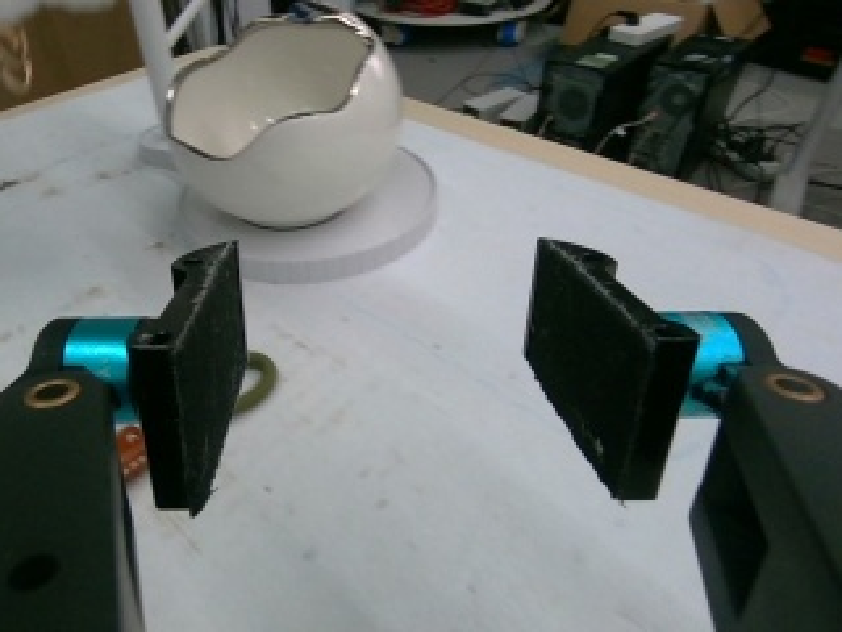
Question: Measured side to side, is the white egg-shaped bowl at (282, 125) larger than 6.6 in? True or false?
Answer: False

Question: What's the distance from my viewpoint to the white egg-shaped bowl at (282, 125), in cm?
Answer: 26.7 cm.

